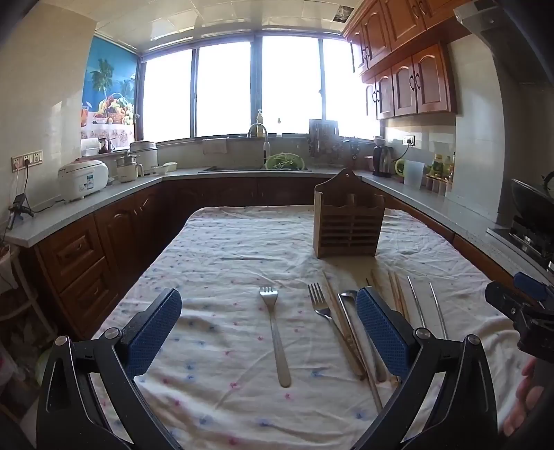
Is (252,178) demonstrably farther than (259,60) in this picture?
No

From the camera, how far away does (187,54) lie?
1.633m

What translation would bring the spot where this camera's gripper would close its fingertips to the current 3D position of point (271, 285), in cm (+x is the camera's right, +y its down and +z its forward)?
(0.9, 6.4, 22.6)

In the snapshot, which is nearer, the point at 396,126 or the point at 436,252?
the point at 436,252

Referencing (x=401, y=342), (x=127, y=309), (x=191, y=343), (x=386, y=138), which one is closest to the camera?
(x=401, y=342)

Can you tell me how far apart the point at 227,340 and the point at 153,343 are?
19.5 cm

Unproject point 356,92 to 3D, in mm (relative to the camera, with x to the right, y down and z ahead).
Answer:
(911, -1368, 1713)

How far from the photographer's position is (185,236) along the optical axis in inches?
21.59

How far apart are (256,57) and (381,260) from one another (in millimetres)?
2203

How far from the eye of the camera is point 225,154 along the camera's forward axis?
6.039 feet

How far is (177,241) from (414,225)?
73.3 centimetres

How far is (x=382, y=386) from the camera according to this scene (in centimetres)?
16.2

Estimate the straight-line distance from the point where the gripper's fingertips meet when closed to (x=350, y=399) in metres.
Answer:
0.171

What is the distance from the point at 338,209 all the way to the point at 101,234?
3.396ft

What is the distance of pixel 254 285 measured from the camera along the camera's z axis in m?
0.356

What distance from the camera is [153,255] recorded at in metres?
1.325

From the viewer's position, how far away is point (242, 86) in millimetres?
1794

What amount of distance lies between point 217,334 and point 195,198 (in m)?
1.318

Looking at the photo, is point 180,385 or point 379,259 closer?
point 180,385

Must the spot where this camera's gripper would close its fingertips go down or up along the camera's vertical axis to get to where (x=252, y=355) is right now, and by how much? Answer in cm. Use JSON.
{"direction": "down", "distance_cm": 11.8}

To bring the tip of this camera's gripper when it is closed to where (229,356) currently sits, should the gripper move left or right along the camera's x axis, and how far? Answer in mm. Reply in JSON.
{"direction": "left", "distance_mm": 44}

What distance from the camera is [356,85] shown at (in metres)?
1.663

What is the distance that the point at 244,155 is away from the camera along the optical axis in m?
1.833

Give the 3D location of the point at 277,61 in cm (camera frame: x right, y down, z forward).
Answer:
(10.7, -166.7, 168.2)

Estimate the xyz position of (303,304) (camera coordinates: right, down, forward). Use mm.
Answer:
(56, 118, 308)

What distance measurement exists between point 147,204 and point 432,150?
6.623 ft

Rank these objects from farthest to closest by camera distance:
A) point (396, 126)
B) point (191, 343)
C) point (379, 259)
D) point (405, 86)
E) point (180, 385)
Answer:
point (396, 126), point (405, 86), point (379, 259), point (191, 343), point (180, 385)
